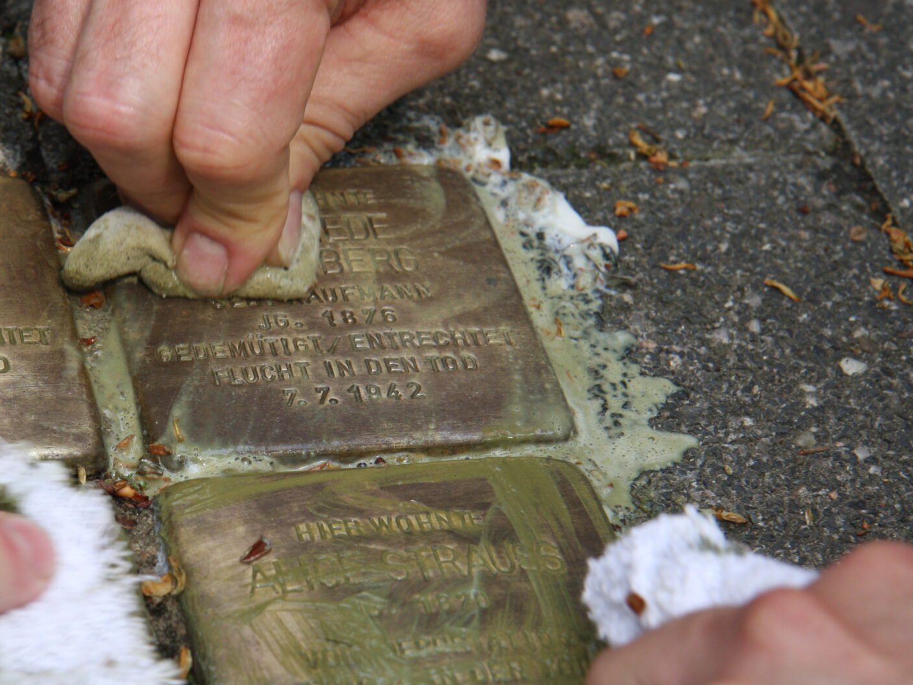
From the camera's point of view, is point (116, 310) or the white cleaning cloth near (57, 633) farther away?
point (116, 310)

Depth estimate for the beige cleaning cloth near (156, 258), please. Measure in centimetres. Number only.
39.5

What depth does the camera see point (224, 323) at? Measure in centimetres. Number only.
39.7

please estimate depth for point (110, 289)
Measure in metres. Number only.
0.404

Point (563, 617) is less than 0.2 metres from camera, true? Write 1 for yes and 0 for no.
0

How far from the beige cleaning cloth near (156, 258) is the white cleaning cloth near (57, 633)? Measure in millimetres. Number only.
101

